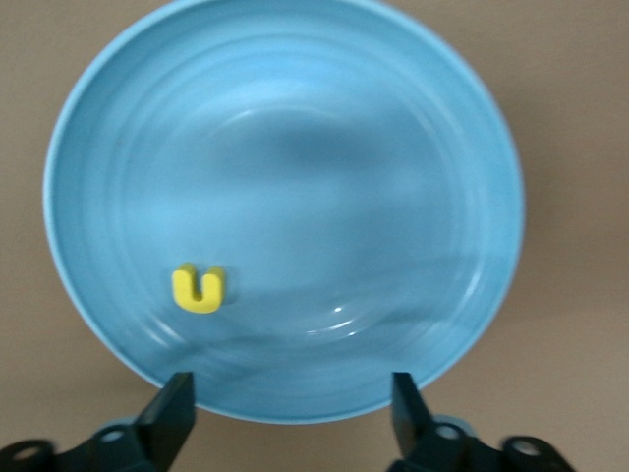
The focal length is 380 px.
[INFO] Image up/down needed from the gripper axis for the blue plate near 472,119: up
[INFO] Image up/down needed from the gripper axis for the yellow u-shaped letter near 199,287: up
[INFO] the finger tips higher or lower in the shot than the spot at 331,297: lower
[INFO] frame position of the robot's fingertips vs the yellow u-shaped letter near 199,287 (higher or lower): lower
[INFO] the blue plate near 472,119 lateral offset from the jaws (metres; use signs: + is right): 0.070
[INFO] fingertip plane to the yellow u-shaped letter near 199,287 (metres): 0.025
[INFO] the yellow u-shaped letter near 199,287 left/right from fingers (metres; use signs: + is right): -0.048
